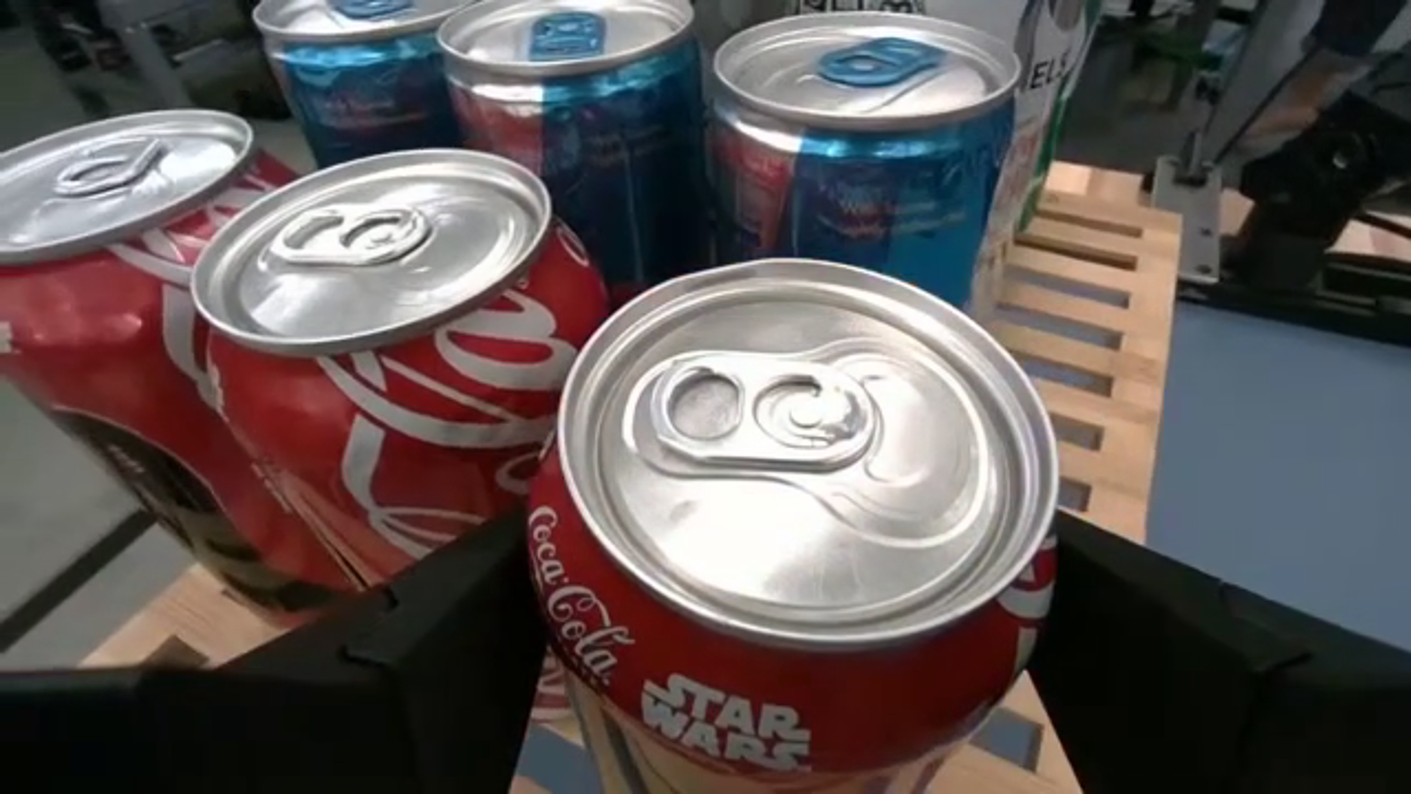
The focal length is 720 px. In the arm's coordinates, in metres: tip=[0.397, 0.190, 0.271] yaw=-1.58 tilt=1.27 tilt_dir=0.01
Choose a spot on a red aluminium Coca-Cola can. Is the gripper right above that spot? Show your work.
Red aluminium Coca-Cola can: pixel (799, 530)
Where the gripper would land: (777, 529)
Error right in the image ≈ 0.000 m
Error up in the image ≈ -0.023 m
Image right, in the arm's axes = (cos(yaw), sin(yaw)) = (cos(-1.58), sin(-1.58)) = (-0.009, -1.000)
Image up, in the arm's axes = (-sin(yaw), cos(yaw)) = (1.000, -0.009)
Move = error right × image right + error up × image up = 0.000 × (-0.009, -1.000) + (-0.023) × (1.000, -0.009) = (-0.023, 0.000) m
New position = tip + move = (0.397, 0.190) + (-0.023, 0.000) = (0.374, 0.190) m
Length of the move = √((-0.023)² + 0.000²) = 0.023 m
Lined up (within 0.02 m)? 0.023 ≥ 0.02, so no
